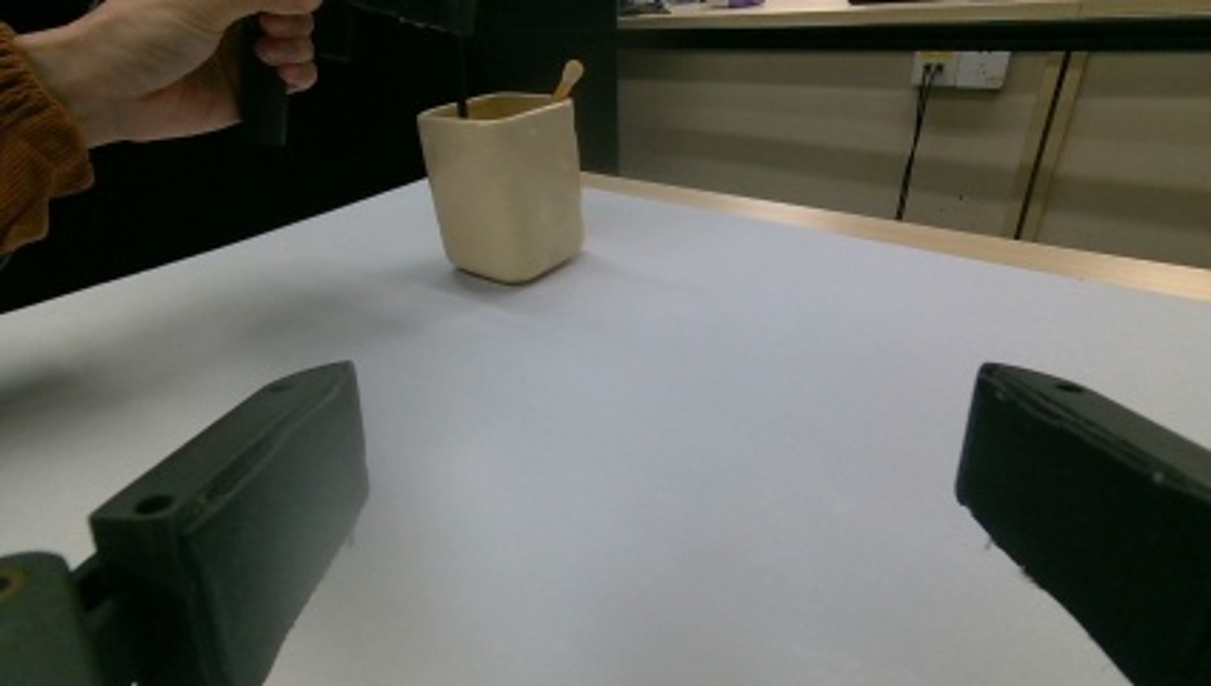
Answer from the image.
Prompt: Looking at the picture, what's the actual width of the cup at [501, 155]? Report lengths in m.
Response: 0.097 m

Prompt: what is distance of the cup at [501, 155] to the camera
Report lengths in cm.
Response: 37.5 cm

